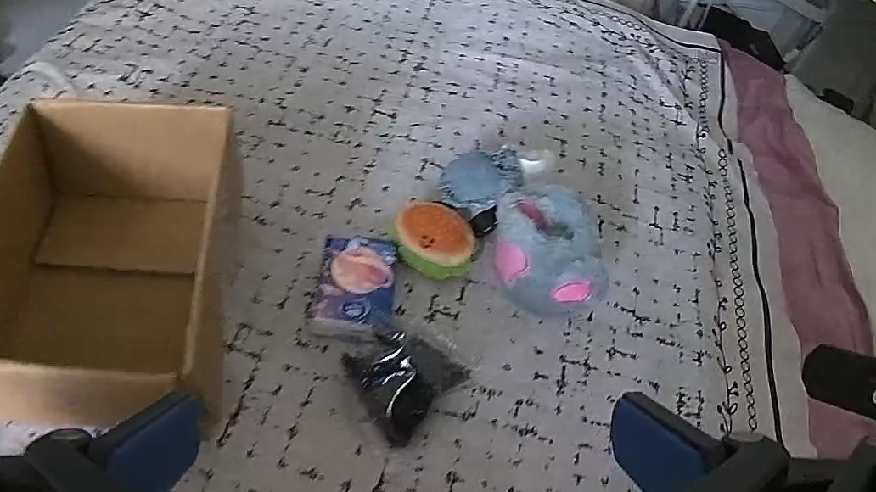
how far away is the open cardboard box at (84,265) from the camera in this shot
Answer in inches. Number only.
15.7

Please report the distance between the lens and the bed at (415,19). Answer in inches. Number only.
26.8

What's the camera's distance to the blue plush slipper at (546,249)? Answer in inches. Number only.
16.1

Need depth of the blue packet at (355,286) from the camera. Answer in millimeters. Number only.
409

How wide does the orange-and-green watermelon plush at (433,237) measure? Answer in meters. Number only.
0.060

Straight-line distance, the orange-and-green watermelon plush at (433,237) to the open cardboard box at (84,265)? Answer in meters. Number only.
0.244

